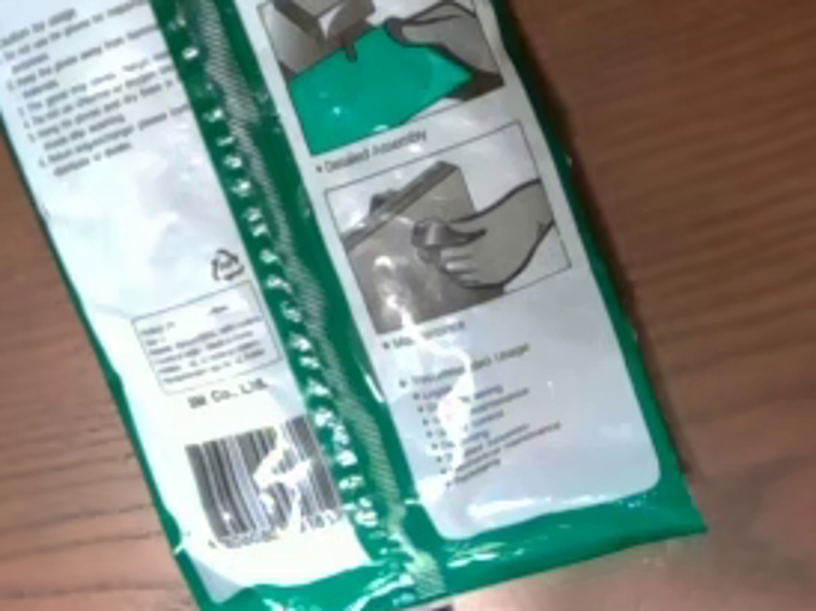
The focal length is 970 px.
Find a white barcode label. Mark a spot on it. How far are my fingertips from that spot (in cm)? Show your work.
Where the fingertips would meet: pixel (346, 523), depth ≈ 9.5 cm
White barcode label: pixel (260, 472), depth ≈ 25.2 cm
Ahead = object depth − fingertip depth = 25.2 − 9.5 = 15.7 cm
Right of the fingertips ≈ -2.3 cm
Down from the fingertips ≈ 4.4 cm
Distance = √(ahead² + right² + down²) = √(15.7² + (-2.3)² + 4.4²) = 16.5 cm
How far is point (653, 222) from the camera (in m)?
0.249
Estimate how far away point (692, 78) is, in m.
0.242
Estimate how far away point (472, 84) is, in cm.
22.8
